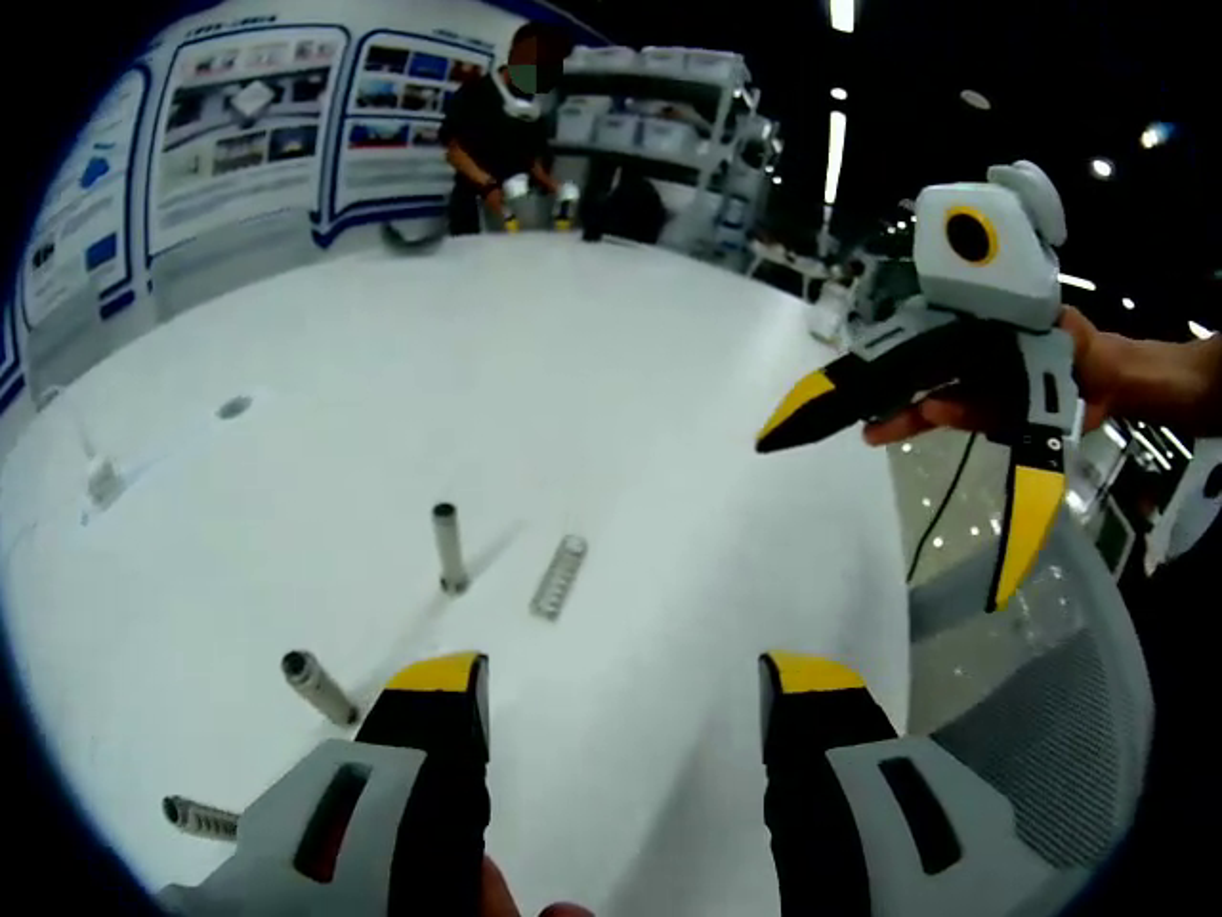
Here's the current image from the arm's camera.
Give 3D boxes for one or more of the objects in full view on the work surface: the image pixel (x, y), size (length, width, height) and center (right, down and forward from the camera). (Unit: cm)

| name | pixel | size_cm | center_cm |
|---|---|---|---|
| metal cylinder | [455, 577] | [1.3, 0.8, 5.7] | [-7.8, 4.7, 18.2] |

